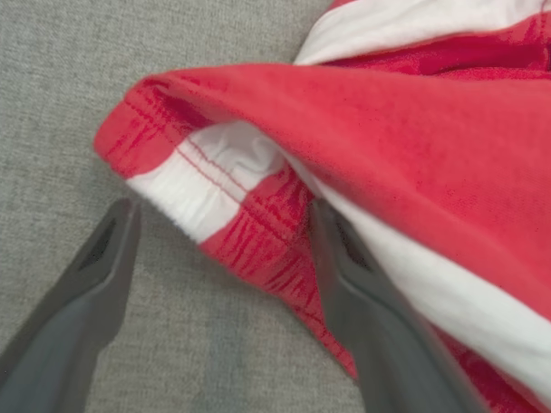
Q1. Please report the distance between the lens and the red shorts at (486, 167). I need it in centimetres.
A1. 11.6 cm or so.

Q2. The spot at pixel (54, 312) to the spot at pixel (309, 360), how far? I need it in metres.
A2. They're about 0.093 m apart.

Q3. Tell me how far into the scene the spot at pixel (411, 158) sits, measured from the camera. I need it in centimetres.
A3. About 11.1 cm.

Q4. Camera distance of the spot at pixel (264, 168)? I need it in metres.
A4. 0.103 m.

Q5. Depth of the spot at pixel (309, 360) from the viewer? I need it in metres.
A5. Roughly 0.144 m from the viewpoint.

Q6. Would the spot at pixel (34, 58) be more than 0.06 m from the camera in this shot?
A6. yes

